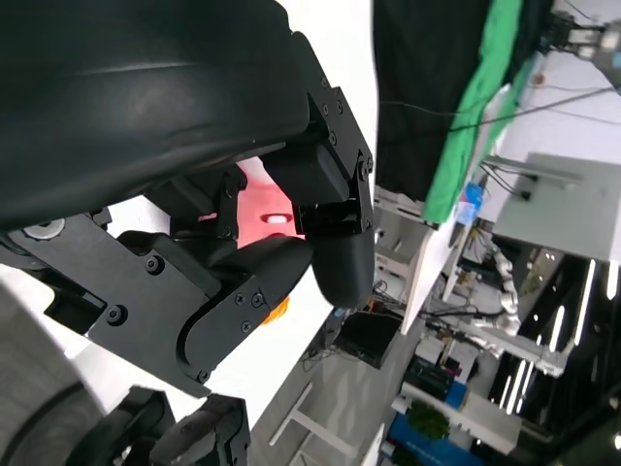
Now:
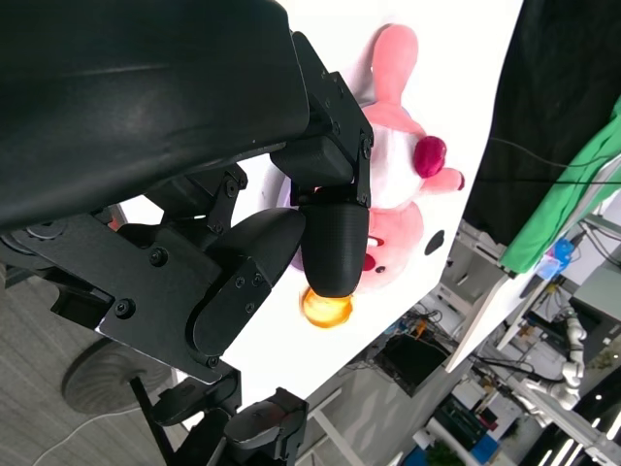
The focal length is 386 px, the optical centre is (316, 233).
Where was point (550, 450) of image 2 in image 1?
[509, 376]
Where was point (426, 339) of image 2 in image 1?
[378, 310]
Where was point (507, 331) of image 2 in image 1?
[448, 282]
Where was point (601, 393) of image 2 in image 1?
[536, 313]
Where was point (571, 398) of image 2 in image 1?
[514, 324]
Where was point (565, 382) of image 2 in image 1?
[505, 311]
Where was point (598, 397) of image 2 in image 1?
[535, 317]
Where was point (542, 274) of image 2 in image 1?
[462, 220]
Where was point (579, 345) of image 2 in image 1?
[509, 275]
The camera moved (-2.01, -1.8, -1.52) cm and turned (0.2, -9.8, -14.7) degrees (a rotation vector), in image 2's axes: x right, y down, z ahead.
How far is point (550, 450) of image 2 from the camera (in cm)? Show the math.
Match in image 1: (509, 376)
Lens distortion: small
Without the rotation = (509, 376) rotated by (-0.2, 9.8, 14.7) degrees = (550, 450)
Parallax in x = 550 - 550 = 0 px, too small to triangulate
Depth by eye: about 488.0 cm
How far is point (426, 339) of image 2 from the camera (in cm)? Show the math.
Match in image 1: (378, 310)
Lens distortion: small
Without the rotation = (378, 310) rotated by (-0.2, 9.8, 14.7) degrees = (425, 337)
Parallax in y = 337 - 339 = -2 px, too small to triangulate
Depth by eye: about 300.4 cm
